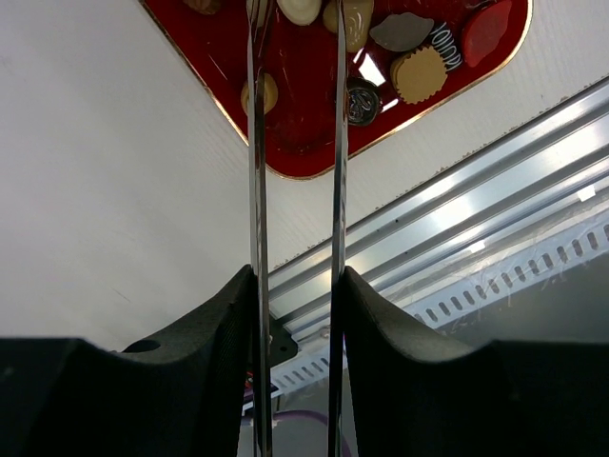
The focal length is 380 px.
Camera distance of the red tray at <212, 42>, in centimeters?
It's 21.3 cm away.
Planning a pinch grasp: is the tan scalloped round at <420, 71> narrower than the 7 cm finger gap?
Yes.
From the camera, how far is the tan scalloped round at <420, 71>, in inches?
Roughly 8.0 in.
